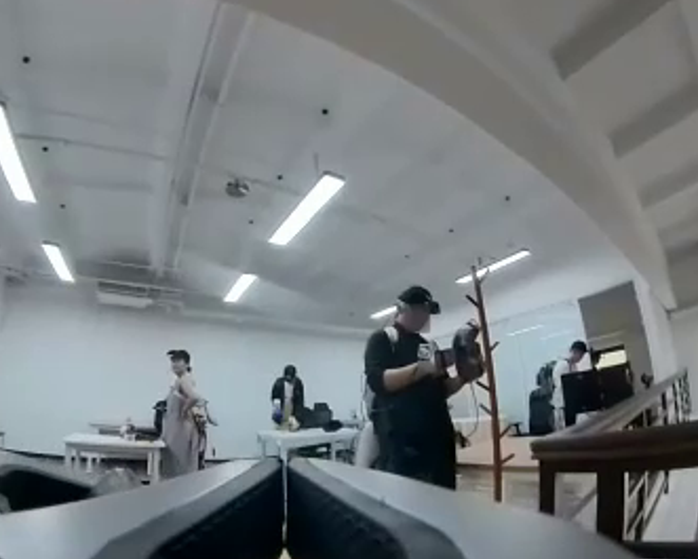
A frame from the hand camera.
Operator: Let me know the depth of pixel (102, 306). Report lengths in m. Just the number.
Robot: 4.389
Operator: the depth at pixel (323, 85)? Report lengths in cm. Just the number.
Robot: 247.7
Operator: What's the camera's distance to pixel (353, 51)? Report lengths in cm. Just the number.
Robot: 90.8
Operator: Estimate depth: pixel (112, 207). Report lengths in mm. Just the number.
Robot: 3122
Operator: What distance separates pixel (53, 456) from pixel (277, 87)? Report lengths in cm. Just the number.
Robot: 594.6
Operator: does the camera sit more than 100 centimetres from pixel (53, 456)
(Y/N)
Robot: Y
